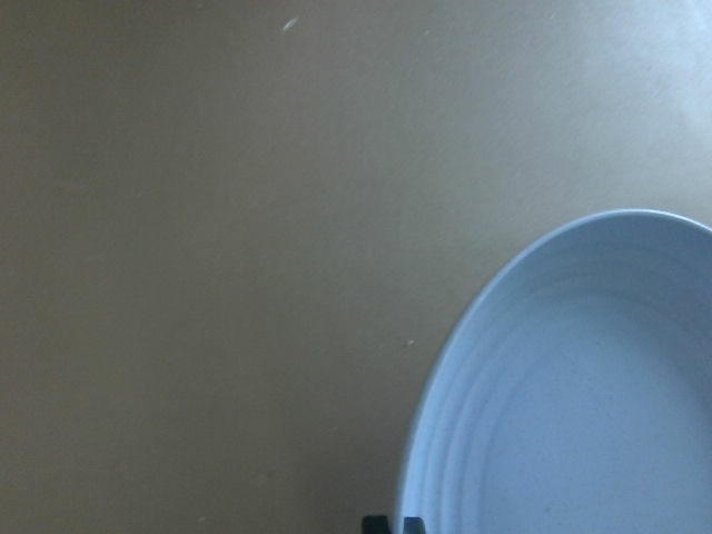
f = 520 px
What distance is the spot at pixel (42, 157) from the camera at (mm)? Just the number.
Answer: 181
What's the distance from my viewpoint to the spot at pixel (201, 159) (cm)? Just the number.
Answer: 19.9
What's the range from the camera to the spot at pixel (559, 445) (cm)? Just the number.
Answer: 18.8
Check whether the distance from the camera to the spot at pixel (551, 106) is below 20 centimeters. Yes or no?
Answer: No
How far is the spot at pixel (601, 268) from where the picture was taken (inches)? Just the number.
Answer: 7.6
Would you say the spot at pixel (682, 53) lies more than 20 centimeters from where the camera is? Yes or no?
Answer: Yes
